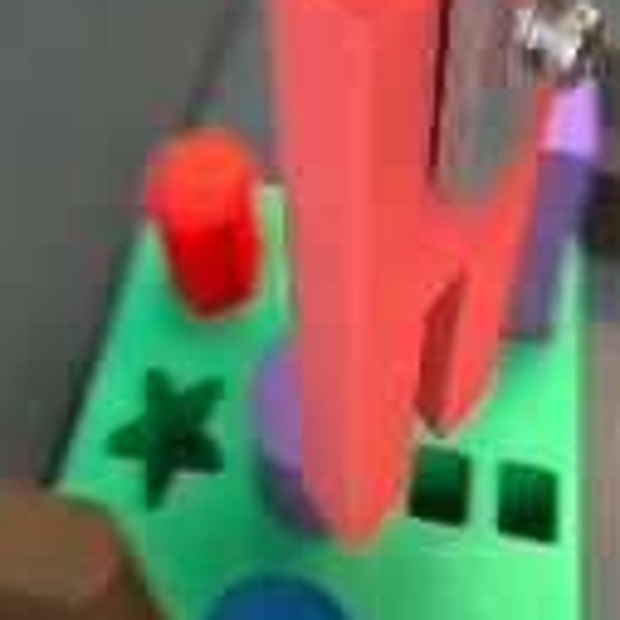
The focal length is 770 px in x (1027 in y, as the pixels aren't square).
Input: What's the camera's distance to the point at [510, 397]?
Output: 14.1 in from the camera.
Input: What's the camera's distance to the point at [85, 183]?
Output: 17.7 in from the camera.
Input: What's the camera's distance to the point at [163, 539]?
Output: 13.4 in from the camera.
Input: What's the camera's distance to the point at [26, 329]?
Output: 16.2 in from the camera.
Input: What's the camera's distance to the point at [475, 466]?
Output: 13.6 in from the camera.
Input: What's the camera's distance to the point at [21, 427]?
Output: 15.8 in from the camera.
